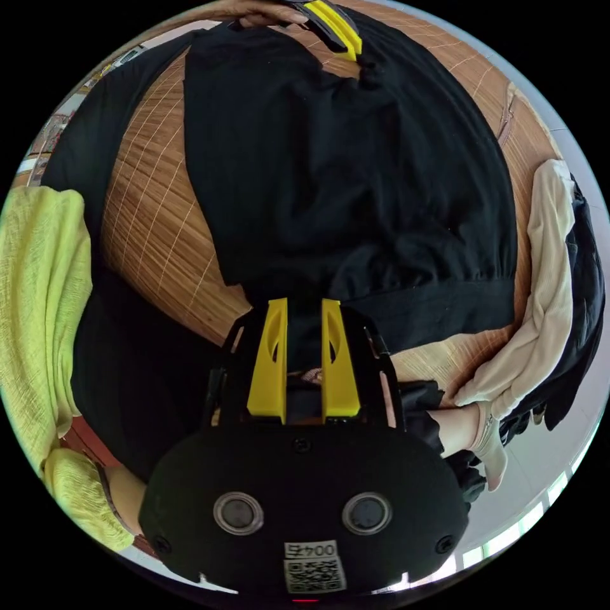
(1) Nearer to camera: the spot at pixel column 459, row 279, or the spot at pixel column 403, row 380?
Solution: spot at pixel column 459, row 279
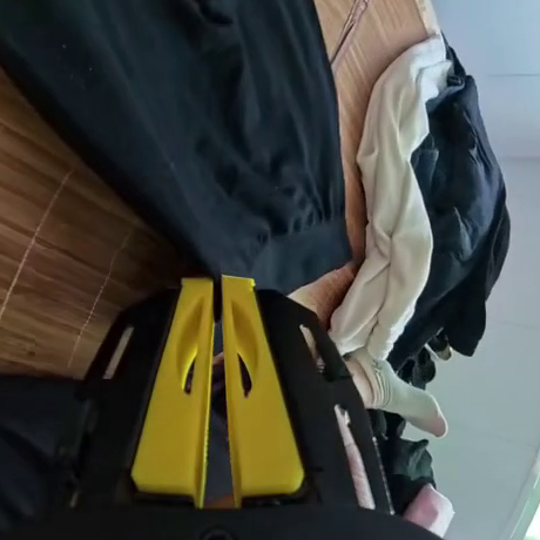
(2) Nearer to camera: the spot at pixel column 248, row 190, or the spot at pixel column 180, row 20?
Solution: spot at pixel column 180, row 20
